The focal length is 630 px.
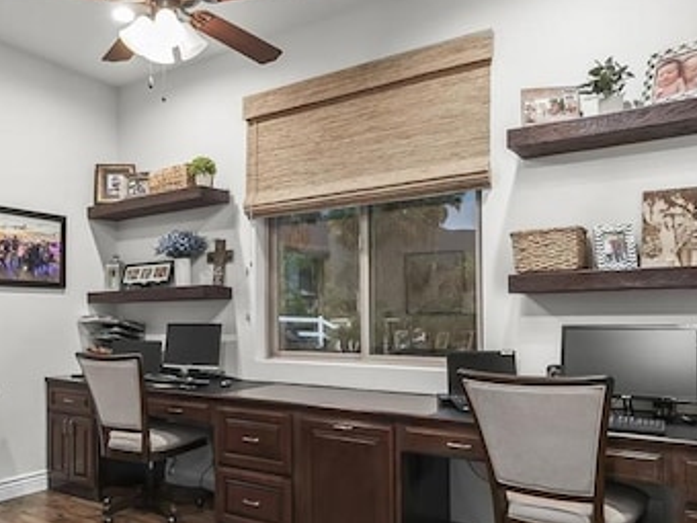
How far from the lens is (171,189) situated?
439cm

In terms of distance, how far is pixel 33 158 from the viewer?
445 cm

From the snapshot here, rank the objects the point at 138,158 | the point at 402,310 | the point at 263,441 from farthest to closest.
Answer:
the point at 138,158 > the point at 402,310 > the point at 263,441

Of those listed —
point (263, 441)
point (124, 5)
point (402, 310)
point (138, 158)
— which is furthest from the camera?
point (138, 158)

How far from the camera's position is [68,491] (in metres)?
4.20

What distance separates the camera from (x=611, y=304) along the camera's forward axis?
317 centimetres

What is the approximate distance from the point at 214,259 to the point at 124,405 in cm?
129

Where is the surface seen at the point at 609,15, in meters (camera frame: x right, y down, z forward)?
(1.23, -1.17, 3.30)

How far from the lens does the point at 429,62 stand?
3.72 m

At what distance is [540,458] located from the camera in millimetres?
2423

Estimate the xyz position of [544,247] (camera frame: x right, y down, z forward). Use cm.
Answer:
(92, -6, 317)

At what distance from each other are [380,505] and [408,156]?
1948 millimetres

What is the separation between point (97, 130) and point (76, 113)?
212 mm

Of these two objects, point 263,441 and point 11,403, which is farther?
point 11,403

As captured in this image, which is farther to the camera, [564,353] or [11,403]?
[11,403]

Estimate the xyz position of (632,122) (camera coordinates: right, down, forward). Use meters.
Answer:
(1.22, -0.60, 2.97)

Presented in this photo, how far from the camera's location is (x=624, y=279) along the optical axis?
2.94 metres

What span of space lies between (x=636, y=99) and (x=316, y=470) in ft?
7.70

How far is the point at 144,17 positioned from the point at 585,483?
8.34 feet

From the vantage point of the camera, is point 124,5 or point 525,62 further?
point 525,62

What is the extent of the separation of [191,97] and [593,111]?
2860 mm

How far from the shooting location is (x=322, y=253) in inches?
168

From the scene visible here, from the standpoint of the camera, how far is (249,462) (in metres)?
3.37
